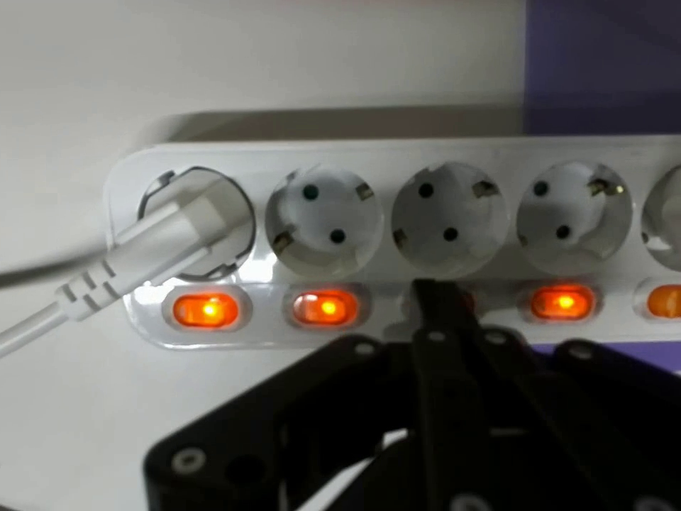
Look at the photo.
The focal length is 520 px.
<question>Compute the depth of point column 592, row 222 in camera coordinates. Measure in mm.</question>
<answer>190</answer>
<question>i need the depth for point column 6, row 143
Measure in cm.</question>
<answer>20</answer>
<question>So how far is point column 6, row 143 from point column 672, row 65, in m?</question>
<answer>0.26</answer>
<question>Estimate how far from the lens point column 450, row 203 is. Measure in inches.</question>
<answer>7</answer>
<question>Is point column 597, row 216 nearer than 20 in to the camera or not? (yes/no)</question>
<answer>yes</answer>
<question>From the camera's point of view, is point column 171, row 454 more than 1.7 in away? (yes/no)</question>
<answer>yes</answer>
